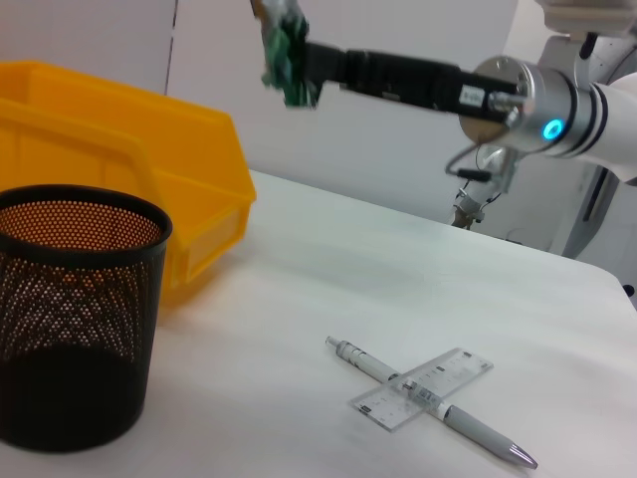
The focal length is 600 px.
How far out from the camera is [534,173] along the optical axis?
7.704 feet

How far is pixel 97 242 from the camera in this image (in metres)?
0.325

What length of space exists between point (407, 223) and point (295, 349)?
1.137 ft

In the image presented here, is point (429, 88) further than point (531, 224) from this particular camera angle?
No

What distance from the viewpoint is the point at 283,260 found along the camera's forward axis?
0.543 metres

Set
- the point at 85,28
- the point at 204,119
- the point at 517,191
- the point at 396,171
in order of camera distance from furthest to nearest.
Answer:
1. the point at 517,191
2. the point at 396,171
3. the point at 85,28
4. the point at 204,119

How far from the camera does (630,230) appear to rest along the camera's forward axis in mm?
1872

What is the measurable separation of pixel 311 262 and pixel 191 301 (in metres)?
0.144

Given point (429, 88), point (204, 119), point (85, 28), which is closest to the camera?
point (429, 88)

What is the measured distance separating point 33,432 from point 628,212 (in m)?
1.924

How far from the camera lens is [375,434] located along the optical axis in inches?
13.61

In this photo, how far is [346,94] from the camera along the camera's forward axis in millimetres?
757

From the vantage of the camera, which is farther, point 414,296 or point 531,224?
point 531,224

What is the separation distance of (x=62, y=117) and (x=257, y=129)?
43.3cm

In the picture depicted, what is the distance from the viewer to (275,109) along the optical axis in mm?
779

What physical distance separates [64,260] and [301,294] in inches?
10.24

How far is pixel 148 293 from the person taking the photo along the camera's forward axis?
0.931 feet

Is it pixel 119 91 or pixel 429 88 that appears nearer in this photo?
pixel 429 88

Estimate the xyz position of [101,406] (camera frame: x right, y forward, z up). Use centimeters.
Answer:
(-9.9, 28.7, -7.8)

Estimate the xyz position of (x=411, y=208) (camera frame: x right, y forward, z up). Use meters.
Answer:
(0.130, 0.790, 0.043)

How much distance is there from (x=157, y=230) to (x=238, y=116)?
0.508m

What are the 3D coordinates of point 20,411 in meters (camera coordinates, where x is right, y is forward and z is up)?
(-0.131, 0.276, -0.077)

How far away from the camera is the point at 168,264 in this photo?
380 mm
